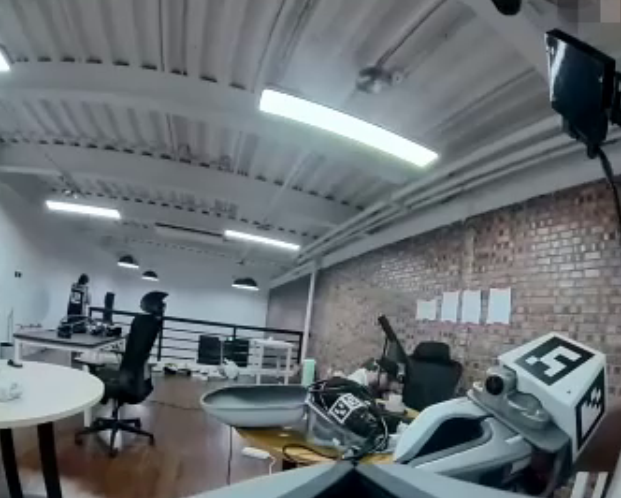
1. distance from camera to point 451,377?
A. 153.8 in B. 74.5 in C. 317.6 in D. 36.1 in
B.
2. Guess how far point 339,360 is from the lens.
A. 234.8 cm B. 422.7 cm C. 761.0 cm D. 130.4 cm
B.
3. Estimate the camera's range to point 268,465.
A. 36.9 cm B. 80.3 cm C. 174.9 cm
C.
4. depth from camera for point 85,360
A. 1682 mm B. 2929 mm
A.
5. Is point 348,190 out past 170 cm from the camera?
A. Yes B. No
A.
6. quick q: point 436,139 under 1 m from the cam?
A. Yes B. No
B.
